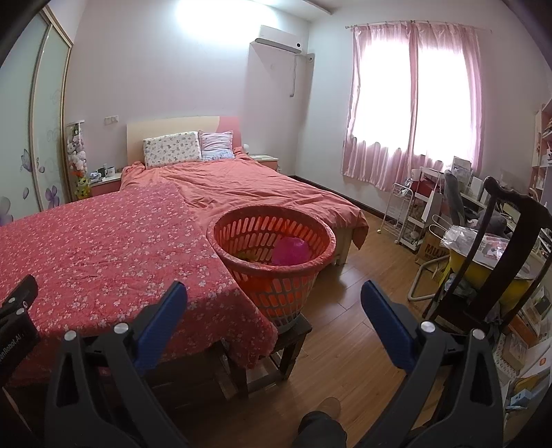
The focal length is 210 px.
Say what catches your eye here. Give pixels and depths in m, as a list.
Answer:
- pink bag (291, 251): 0.522 m

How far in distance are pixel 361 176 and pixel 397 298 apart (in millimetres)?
1740

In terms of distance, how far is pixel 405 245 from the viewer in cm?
185.2

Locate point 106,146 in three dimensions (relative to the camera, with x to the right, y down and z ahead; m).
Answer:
(-1.973, -0.930, 1.762)

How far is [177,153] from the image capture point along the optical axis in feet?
6.859

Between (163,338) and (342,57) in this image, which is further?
(342,57)

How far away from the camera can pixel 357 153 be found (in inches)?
96.61

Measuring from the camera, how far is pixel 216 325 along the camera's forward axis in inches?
10.91

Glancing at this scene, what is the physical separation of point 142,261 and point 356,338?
1.069 meters

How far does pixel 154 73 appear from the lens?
1.716 metres

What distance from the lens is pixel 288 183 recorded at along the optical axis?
165.3 centimetres

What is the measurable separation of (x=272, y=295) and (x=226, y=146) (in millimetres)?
2428

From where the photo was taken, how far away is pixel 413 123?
67.41 inches

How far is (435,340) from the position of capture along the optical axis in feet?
0.181

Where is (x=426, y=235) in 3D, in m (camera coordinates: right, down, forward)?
(1.307, 0.088, 1.492)

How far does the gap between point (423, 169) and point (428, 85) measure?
3.379ft

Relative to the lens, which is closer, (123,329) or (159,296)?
(123,329)

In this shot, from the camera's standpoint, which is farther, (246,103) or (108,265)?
(246,103)
